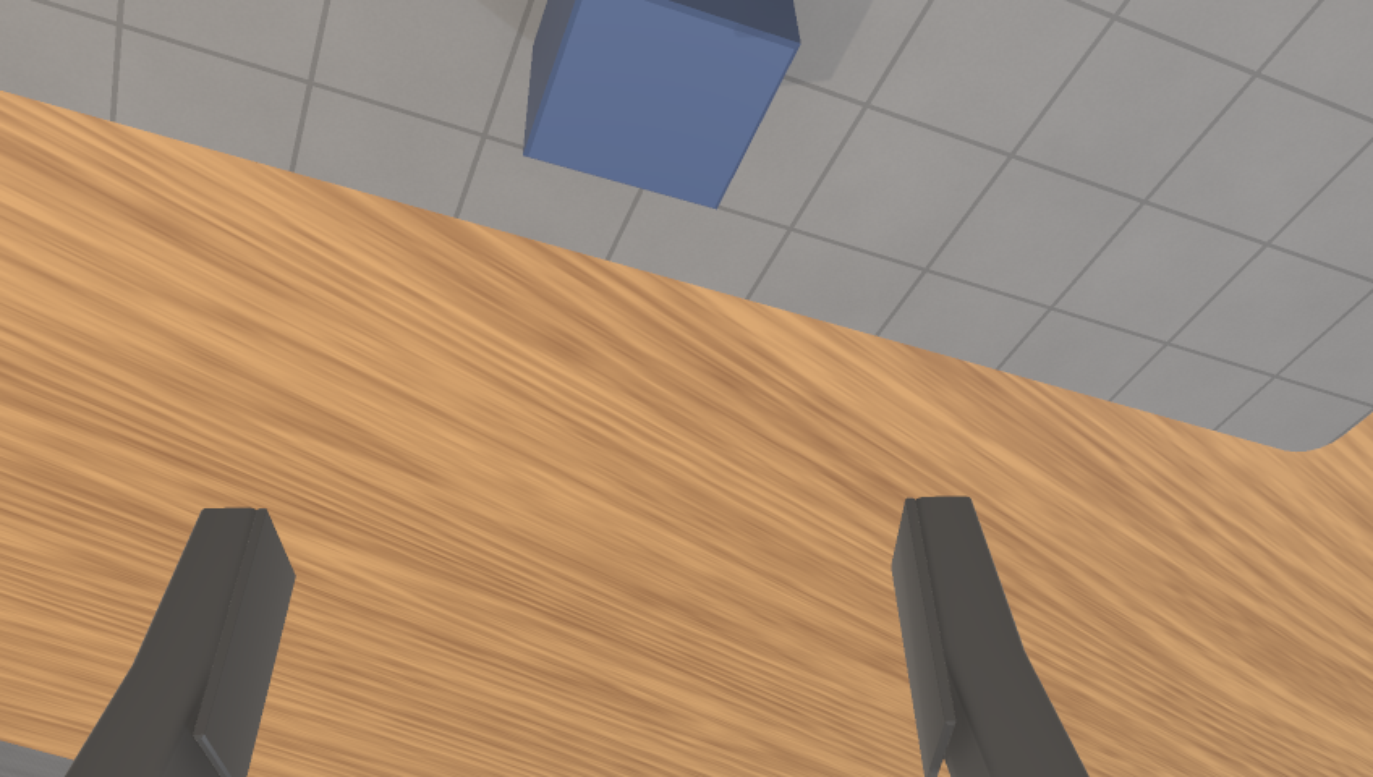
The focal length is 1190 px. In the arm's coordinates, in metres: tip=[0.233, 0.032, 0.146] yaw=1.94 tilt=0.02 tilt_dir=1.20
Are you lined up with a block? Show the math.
Block: pixel (656, 89)
Going straight down, the gripper lands at: (601, 73)
Gap right in the image ≈ 0.009 m
Gap up in the image ≈ -0.004 m
Image right, in the arm's axes = (cos(yaw), sin(yaw)) = (cos(1.94), sin(1.94)) = (-0.361, 0.933)
Image up, in the arm's axes = (-sin(yaw), cos(yaw)) = (-0.933, -0.361)
Move = gap right * image right + gap up * image up = 0.009 * (-0.361, 0.933) + (-0.004) * (-0.933, -0.361) = (0.000, 0.010) m
Target = tip + move = (0.233, 0.032) + (0.000, 0.010) = (0.233, 0.042) m
Distance to move = sqrt(0.000^2 + 0.010^2) = 0.010 m
Lined up (within 0.02 m)? 0.010 < 0.02, so yes
